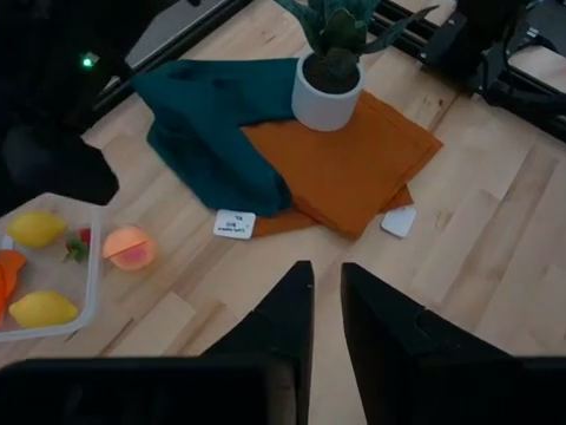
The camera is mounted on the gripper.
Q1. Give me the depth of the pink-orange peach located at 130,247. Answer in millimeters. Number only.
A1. 432

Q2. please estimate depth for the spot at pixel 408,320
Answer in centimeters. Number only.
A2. 6.9

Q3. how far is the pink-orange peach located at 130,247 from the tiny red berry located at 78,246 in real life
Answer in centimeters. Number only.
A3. 8.5

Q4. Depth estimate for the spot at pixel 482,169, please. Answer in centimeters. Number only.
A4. 56.5

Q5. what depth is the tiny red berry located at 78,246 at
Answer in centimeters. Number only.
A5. 46.8

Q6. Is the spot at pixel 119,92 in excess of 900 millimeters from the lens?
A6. No

